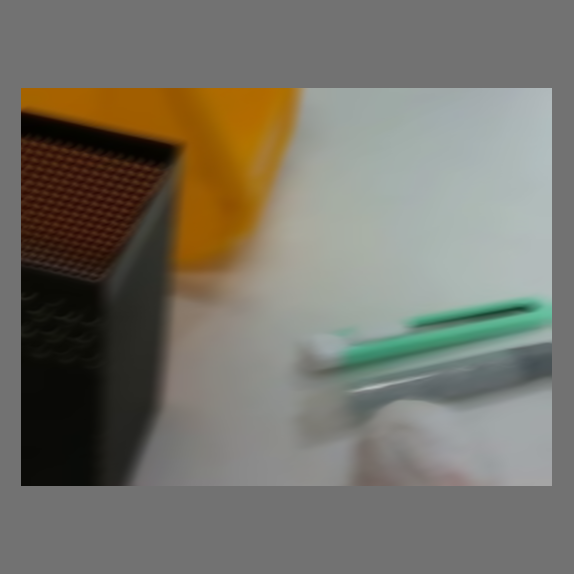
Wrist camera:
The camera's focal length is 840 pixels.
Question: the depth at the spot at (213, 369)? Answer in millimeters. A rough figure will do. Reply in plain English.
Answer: It's roughly 331 mm from the lens.

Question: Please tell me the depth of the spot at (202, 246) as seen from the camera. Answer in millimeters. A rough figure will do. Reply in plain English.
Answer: The depth is 351 mm.

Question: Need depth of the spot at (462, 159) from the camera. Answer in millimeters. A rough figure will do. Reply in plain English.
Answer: 506 mm or so.

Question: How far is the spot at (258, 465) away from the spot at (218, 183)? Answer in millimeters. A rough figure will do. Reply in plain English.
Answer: Roughly 108 mm in a straight line.

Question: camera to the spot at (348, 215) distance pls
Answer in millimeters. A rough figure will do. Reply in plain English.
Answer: 436 mm from the camera.

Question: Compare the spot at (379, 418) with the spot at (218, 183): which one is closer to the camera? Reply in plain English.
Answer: Should be the spot at (379, 418).

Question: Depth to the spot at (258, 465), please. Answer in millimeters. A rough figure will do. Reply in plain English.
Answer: Estimated at 297 mm.

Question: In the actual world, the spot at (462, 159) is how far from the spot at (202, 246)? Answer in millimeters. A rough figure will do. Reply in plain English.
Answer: roughly 219 mm

